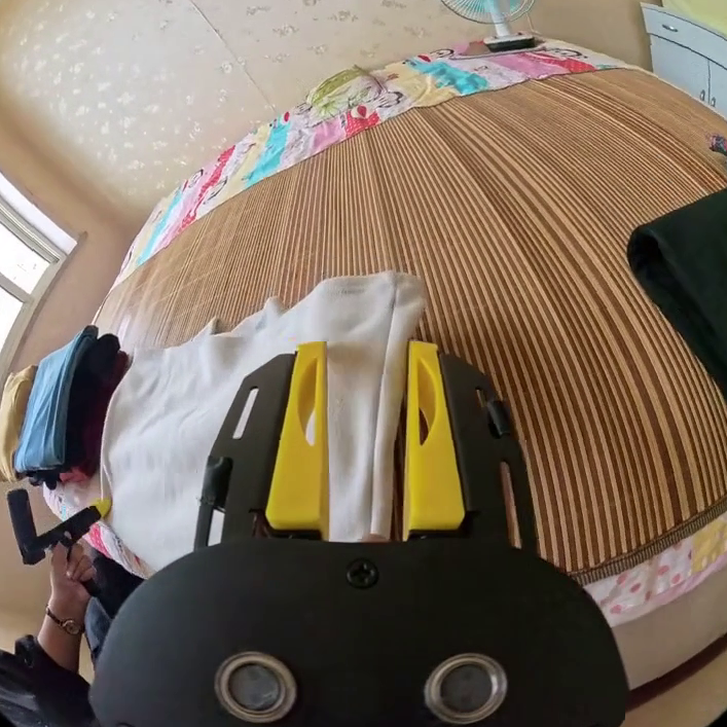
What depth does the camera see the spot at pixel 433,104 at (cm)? About 55.1cm
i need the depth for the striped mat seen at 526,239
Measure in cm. About 28.5cm
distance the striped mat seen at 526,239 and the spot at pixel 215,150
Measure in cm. About 177.5cm
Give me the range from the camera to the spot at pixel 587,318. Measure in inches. About 8.8in
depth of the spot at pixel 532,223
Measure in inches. About 11.5in
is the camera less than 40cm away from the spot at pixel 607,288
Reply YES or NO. YES
